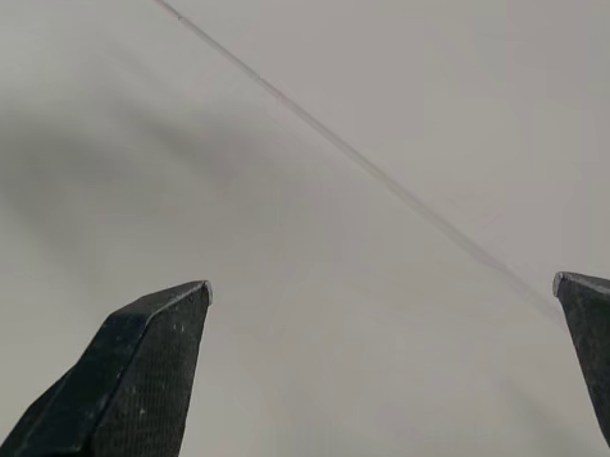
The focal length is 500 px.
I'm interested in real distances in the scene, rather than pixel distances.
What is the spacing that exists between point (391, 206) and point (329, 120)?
0.081 metres

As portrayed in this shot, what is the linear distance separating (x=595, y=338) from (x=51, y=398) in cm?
8.4

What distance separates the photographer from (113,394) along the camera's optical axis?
63 mm

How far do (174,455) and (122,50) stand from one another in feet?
1.177

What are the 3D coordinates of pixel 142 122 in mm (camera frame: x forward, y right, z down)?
(313, -98, -64)

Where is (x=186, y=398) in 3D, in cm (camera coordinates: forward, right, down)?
(8.9, -2.1, 3.0)

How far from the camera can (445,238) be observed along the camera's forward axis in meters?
0.228

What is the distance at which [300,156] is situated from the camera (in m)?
0.280

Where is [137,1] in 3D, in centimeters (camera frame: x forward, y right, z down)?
(44.0, -14.2, -19.3)

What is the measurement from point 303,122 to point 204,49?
122 millimetres

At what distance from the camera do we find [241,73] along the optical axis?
34.7 cm

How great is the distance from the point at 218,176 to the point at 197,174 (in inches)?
0.44

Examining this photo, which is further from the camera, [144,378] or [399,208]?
[399,208]

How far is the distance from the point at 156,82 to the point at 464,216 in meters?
0.226

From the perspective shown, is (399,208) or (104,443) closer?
(104,443)

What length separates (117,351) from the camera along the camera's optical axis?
70 mm

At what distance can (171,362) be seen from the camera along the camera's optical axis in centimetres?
8.2

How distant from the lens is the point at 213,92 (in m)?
0.332

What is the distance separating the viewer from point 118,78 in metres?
0.351

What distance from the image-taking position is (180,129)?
305 mm
